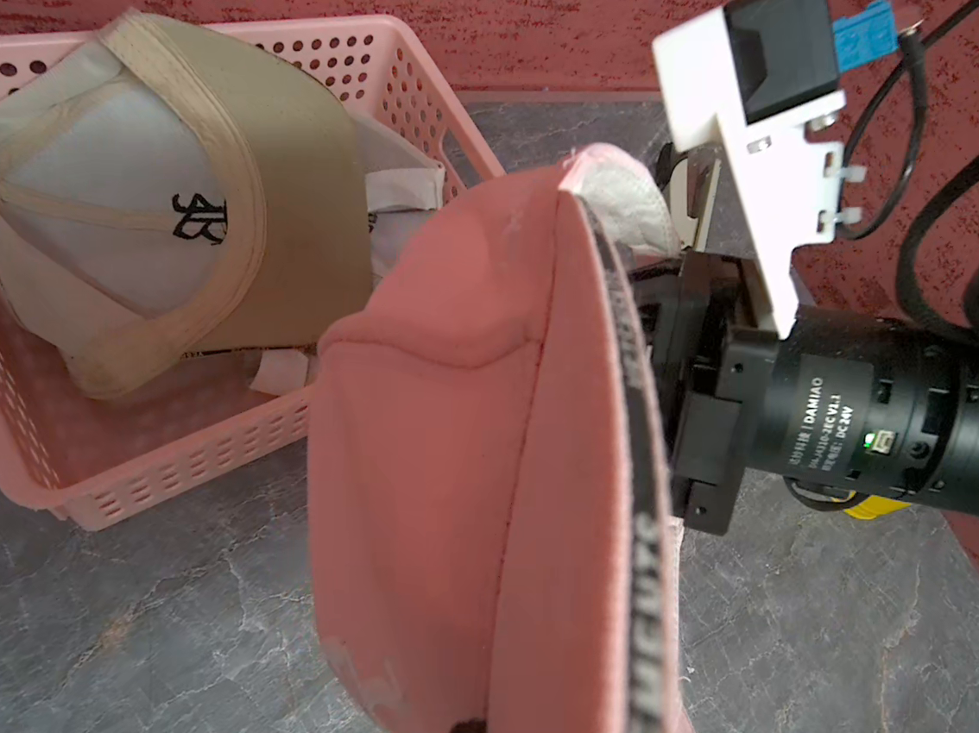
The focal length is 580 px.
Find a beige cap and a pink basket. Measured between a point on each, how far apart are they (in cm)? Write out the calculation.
Beige cap: at (160, 185), depth ≈ 38.5 cm
Pink basket: at (79, 458), depth ≈ 33.1 cm
Offset across the image ≈ 16.6 cm
Depth offset = 38.5 − 33.1 = 5.4 cm
Straight-line distance = √(offset across the image² + depth offset²) = √(16.6² + 5.4²) = 17.5 cm
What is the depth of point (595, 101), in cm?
66.7
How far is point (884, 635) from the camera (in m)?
0.52
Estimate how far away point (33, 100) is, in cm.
34.2
